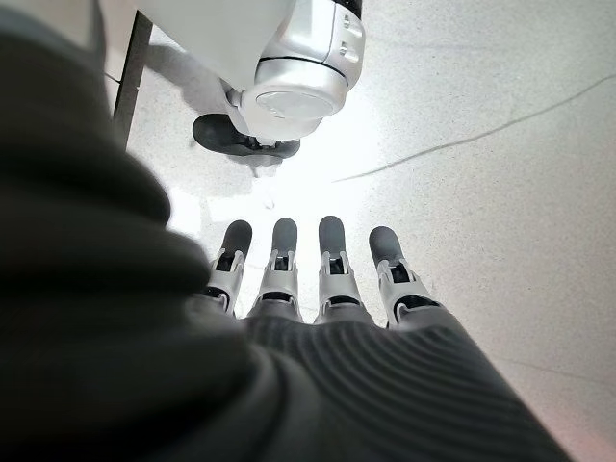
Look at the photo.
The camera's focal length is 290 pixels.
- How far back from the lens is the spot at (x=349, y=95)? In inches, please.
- 19.1 in
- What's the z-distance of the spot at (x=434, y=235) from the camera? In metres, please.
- 0.495 m
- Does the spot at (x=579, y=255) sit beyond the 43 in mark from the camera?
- nope
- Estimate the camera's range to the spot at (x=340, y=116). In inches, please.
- 19.2 in
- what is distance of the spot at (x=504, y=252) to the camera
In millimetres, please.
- 496 mm
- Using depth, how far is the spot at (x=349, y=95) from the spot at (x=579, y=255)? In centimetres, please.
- 50.2 cm
